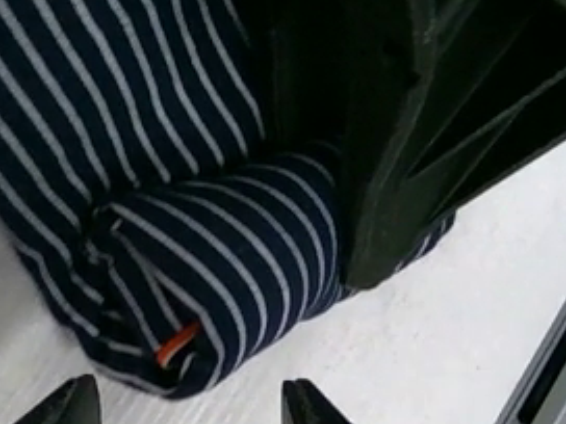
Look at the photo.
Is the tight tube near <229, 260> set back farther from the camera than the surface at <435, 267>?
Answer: nope
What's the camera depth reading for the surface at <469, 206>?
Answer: 27.7cm
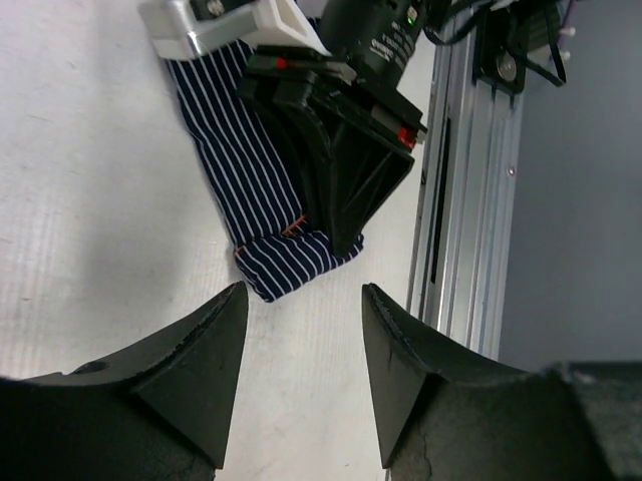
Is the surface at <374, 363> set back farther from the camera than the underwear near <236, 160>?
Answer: nope
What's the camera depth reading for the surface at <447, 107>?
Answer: 37.0cm
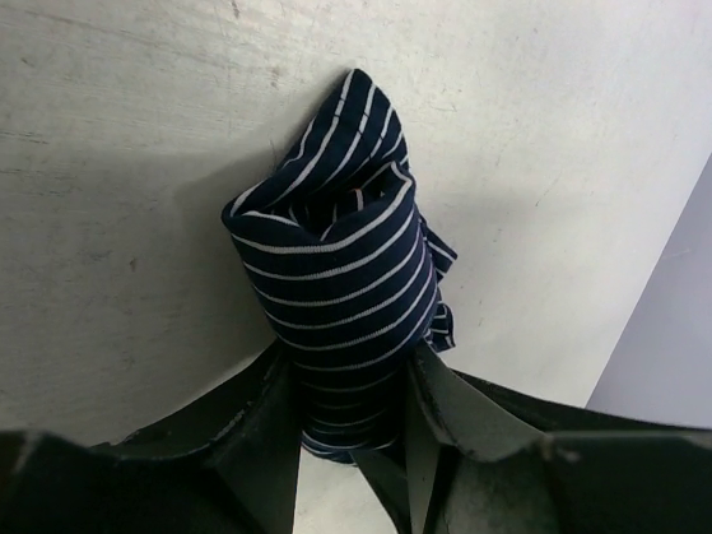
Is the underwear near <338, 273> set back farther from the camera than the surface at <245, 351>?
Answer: nope
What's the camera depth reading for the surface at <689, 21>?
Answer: 29.9cm
